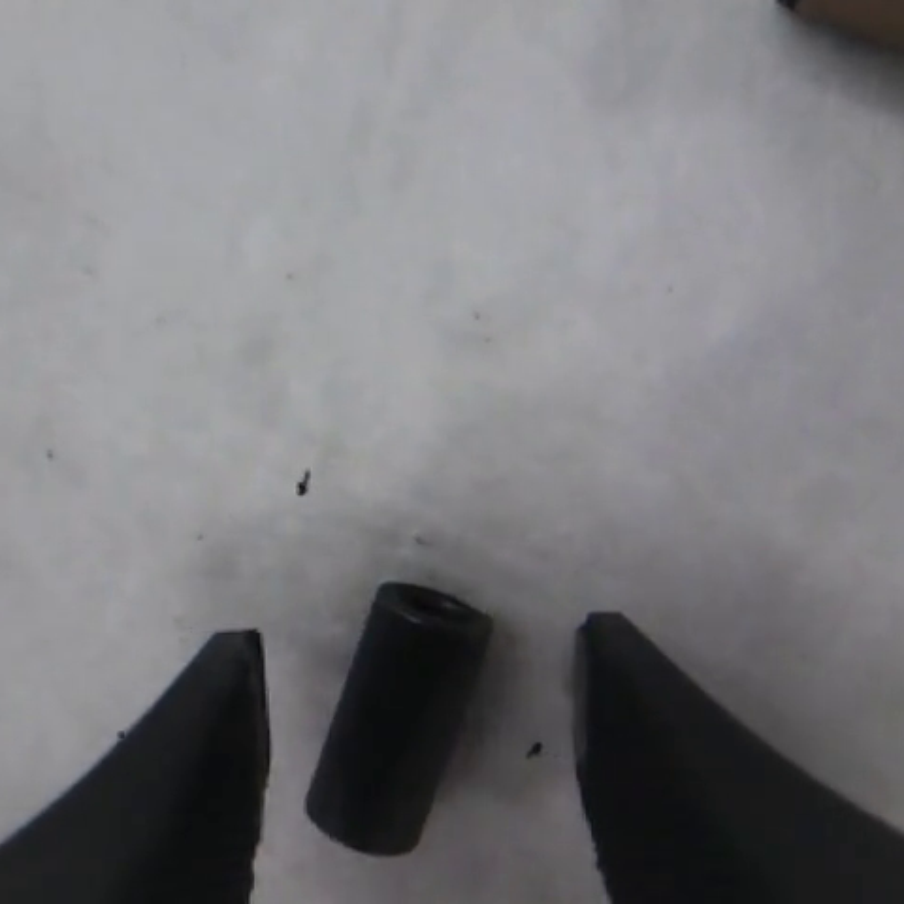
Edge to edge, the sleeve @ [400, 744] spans 1.7 centimetres.
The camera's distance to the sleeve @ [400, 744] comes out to 12.8 centimetres.
